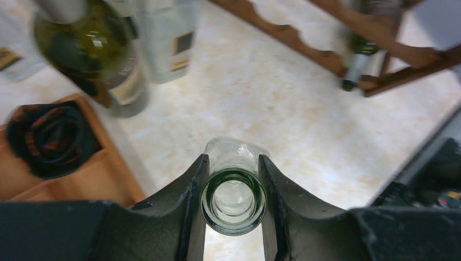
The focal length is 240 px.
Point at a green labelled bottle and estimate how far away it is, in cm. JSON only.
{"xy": [82, 37], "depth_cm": 17.3}
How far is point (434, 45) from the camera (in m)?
0.564
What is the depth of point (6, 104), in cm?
33.2
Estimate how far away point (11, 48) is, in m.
0.287
